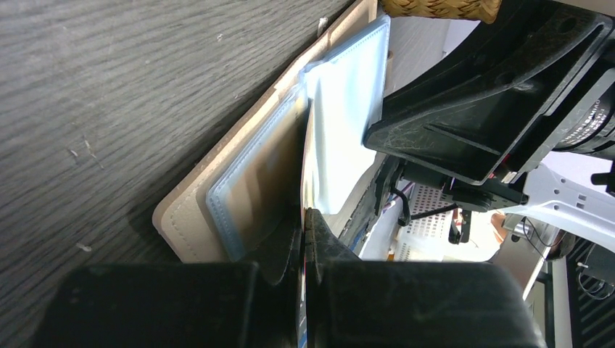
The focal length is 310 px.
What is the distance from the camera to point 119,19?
0.198 ft

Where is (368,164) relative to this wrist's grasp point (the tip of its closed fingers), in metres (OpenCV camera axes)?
(0.045, -0.026, 0.066)

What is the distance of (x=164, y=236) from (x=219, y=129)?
0.035 metres

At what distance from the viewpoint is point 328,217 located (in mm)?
235

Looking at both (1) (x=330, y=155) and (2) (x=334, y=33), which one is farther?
(1) (x=330, y=155)

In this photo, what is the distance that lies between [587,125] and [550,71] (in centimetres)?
5.6

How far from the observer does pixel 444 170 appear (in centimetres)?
19.9

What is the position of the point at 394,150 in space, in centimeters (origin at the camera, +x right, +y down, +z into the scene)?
(5.4, -1.5, 19.7)

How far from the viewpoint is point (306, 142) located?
0.135 m

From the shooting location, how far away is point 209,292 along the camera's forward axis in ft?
0.104

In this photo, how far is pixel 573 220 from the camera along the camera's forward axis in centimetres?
36.2

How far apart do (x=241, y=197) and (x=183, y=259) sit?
0.090 ft

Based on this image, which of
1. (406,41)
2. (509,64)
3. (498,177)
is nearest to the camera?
(509,64)

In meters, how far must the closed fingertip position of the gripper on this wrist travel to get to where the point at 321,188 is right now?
0.030

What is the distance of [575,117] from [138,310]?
0.216m

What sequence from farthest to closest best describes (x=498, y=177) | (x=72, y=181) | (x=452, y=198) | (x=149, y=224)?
(x=452, y=198) → (x=498, y=177) → (x=149, y=224) → (x=72, y=181)

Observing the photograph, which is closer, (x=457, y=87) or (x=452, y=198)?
(x=457, y=87)

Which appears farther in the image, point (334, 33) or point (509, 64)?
point (509, 64)

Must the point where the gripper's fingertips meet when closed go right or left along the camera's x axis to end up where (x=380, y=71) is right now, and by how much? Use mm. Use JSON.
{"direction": "right", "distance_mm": 44}

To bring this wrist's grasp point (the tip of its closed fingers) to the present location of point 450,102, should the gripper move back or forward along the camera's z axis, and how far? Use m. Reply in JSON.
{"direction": "forward", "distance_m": 0.021}

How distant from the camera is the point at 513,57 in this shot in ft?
0.537

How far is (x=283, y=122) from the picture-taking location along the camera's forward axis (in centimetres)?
12.0

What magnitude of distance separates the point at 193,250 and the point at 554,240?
1099mm

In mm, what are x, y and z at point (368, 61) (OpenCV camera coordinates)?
(32, -58, 162)

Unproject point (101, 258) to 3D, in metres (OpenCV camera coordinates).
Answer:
(-0.048, 0.020, 0.073)

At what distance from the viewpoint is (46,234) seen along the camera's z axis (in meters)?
0.060

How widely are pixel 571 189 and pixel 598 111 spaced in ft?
0.781
